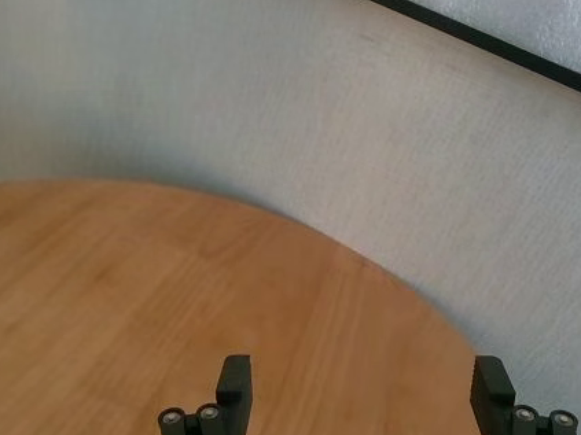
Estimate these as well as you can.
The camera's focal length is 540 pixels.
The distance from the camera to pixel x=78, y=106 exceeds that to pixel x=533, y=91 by 27.5 centimetres.
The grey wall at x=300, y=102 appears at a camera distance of 53.7 centimetres.
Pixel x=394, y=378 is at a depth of 43.0 centimetres.
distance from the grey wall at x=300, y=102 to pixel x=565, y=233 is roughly 27.4 centimetres
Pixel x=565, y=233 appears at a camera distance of 45.0 centimetres.
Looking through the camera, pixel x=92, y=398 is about 35.0 centimetres away.
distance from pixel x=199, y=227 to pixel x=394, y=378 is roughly 23.3 centimetres
